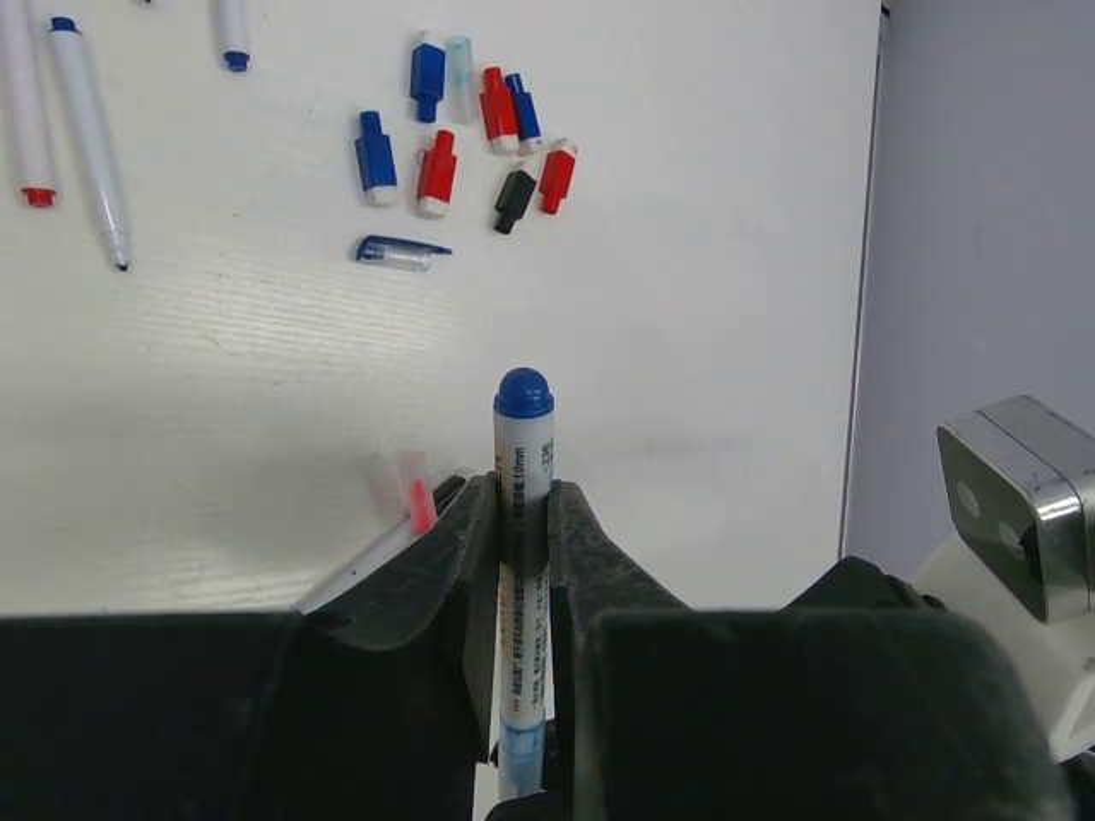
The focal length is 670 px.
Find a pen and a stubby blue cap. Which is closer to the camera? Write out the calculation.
Pen: pixel (74, 60), depth ≈ 22.9 cm
Stubby blue cap: pixel (522, 397), depth ≈ 12.5 cm
Compare the depths: 12.5 < 22.9
Closer: stubby blue cap
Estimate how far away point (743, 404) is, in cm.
51.9
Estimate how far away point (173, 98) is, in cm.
25.3
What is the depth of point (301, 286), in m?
0.29
